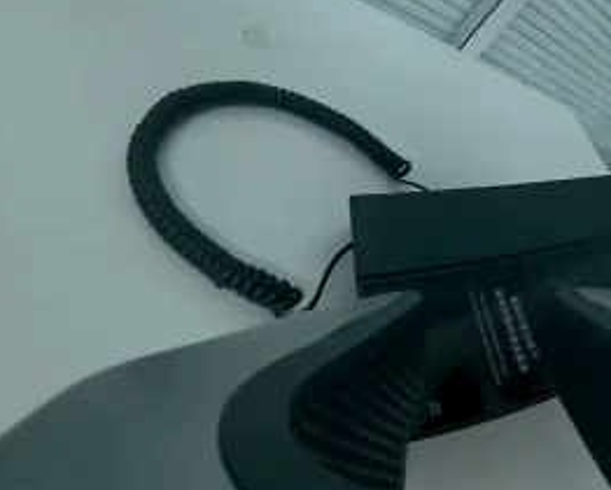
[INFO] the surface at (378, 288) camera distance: 17.3 cm
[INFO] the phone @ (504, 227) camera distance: 17.2 cm
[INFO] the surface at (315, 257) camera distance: 20.3 cm
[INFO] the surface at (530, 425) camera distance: 20.2 cm
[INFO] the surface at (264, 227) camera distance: 20.2 cm
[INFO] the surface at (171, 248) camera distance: 18.1 cm
